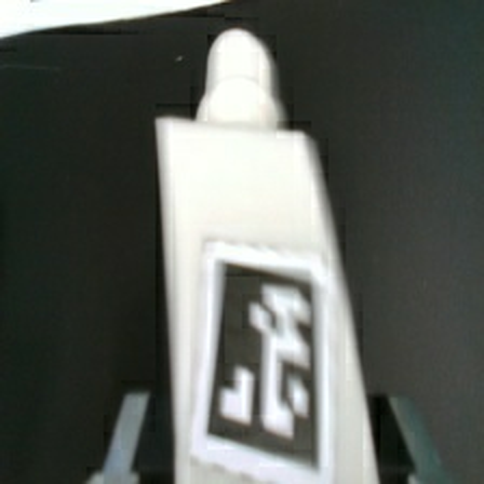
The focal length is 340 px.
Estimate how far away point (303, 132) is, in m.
0.124
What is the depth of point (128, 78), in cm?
13.3
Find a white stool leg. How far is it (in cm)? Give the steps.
Position in the image: (249, 238)
Opposite edges: (164, 264), (337, 255)
Size in the image = sqrt((337 - 164)**2 + (264 - 255)**2) = 173 px
Real size ~ 3.6 cm
Distance = focal length * real size / size in the image = 340 * 3.6 / 173 = 7.1 cm
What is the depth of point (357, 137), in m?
0.124
